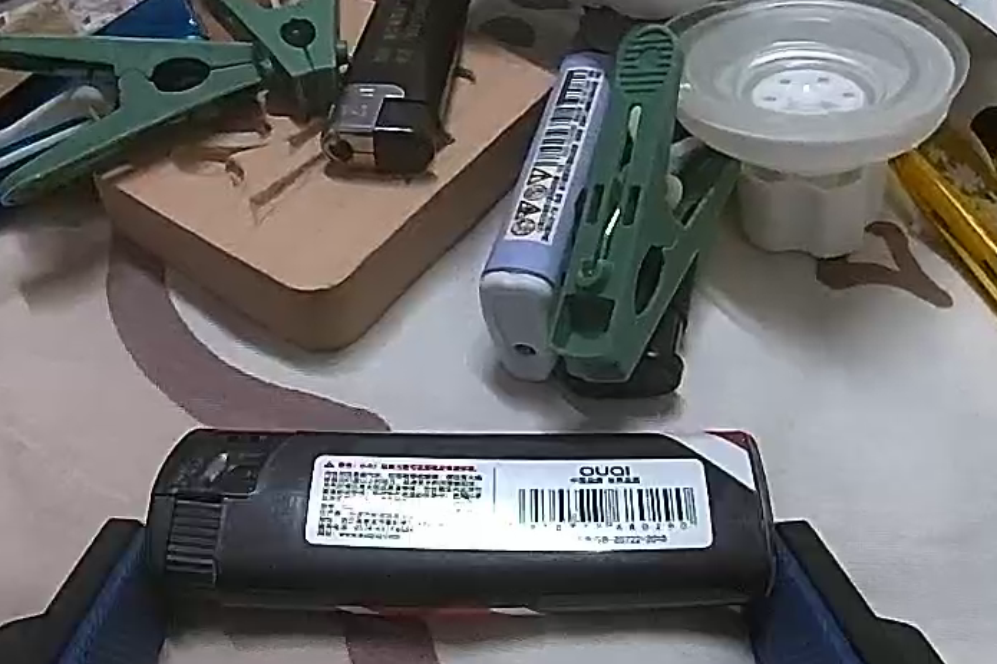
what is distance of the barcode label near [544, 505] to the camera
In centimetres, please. 10.7cm.
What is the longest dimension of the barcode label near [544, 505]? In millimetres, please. 50mm.
